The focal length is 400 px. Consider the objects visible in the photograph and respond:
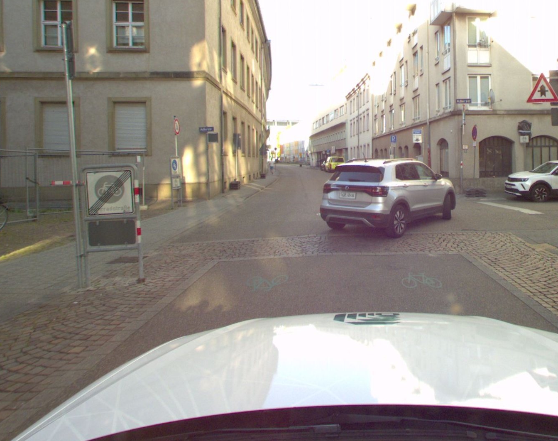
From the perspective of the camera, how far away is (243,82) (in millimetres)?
26638

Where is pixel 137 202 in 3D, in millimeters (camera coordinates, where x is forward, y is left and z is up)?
(6024, 1854, 271)

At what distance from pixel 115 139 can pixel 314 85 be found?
24030 mm

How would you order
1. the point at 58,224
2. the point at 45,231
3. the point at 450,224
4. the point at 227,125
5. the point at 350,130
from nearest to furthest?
the point at 450,224
the point at 45,231
the point at 58,224
the point at 227,125
the point at 350,130

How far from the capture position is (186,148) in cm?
1760

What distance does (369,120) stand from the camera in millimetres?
38673

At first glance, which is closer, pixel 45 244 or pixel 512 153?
pixel 45 244

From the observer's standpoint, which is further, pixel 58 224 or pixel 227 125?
pixel 227 125

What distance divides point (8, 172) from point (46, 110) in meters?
2.81

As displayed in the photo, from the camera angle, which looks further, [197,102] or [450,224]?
[197,102]

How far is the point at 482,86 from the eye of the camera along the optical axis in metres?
16.0

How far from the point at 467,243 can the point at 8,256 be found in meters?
8.22

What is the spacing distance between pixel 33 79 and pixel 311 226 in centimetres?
1456

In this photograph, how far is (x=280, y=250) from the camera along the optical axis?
7505 millimetres

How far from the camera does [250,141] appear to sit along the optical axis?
3011 centimetres

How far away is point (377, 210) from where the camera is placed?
7.57 meters

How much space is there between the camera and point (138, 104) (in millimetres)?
17721

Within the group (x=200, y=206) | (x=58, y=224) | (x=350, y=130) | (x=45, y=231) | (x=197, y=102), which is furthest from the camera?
(x=350, y=130)

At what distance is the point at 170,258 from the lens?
25.3 feet

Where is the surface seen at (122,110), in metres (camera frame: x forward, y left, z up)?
(17.80, 6.27, 4.54)

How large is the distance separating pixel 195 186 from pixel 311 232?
32.8 ft

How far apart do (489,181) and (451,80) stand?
4.79m

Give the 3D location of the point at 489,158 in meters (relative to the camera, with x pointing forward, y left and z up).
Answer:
(16.64, -9.53, 2.69)
